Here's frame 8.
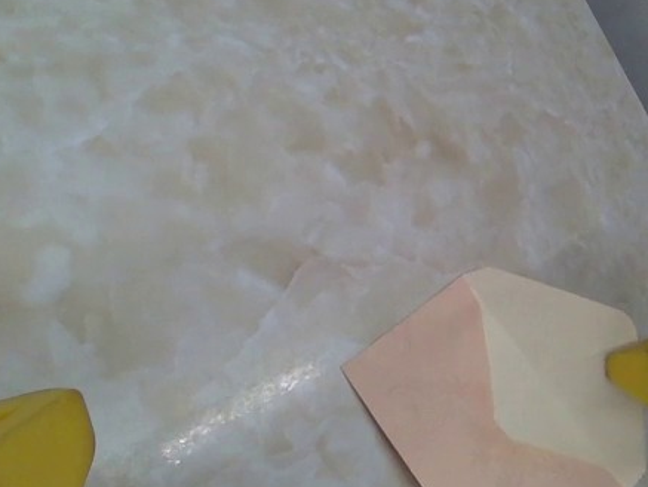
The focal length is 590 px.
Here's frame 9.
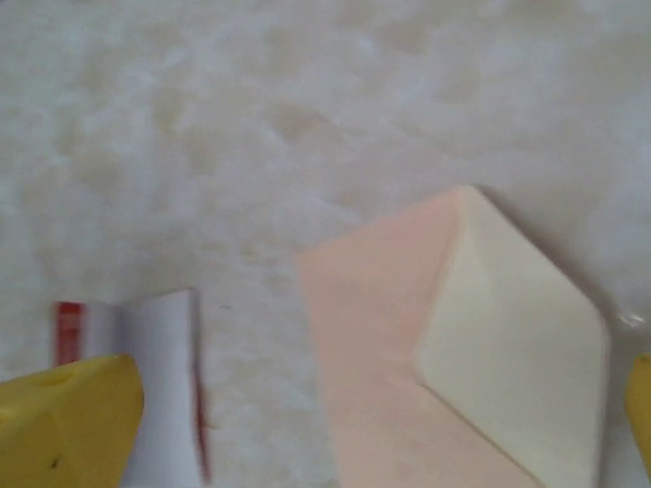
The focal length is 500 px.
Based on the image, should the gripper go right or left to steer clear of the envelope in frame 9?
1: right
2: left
2

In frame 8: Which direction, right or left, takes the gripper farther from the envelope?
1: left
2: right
1

